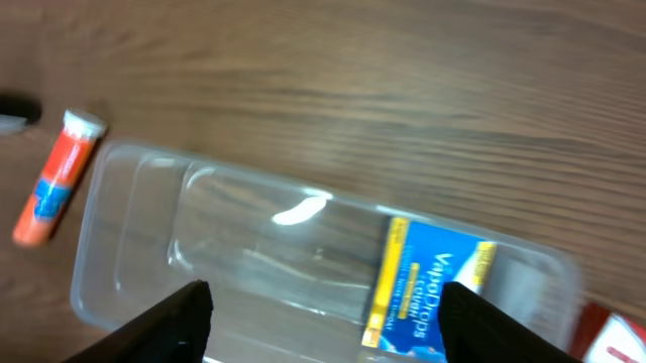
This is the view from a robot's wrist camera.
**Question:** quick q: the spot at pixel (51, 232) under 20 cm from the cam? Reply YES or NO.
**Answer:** NO

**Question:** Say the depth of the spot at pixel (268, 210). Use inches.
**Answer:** Estimated at 12.2 in.

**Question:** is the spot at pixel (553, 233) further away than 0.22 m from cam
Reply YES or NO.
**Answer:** YES

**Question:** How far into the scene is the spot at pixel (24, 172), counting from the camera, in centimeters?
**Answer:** I'd estimate 34.1 cm.

